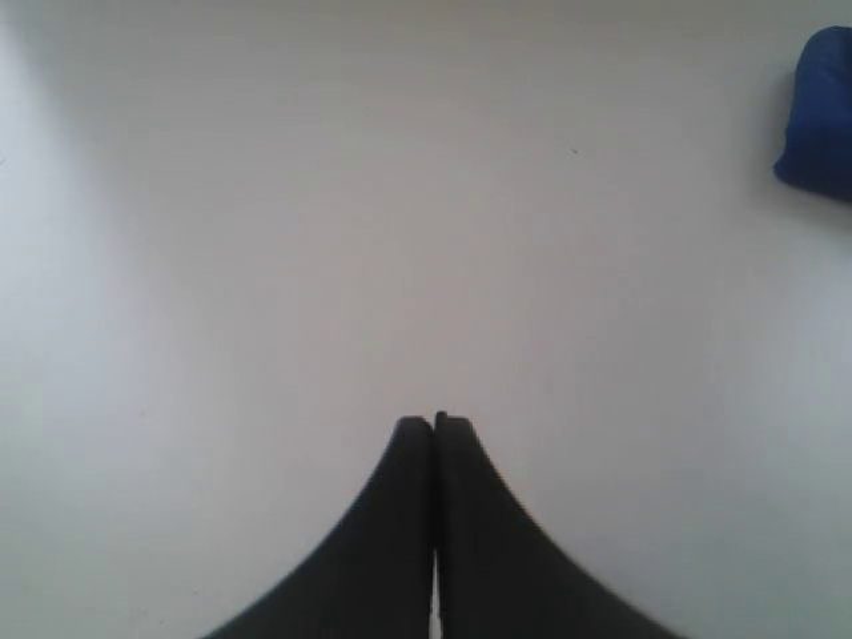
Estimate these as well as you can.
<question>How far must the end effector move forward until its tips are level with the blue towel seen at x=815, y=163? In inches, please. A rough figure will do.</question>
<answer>Approx. 9in.</answer>
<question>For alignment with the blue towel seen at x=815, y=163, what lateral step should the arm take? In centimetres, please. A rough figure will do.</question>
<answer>Estimate: 20cm right.</answer>
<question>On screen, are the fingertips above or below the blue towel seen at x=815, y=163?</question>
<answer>The fingertips appear below the blue towel seen at x=815, y=163 in the frame.</answer>
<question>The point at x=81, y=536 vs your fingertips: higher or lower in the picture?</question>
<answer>In the picture, the point at x=81, y=536 appears lower than the fingertips.</answer>
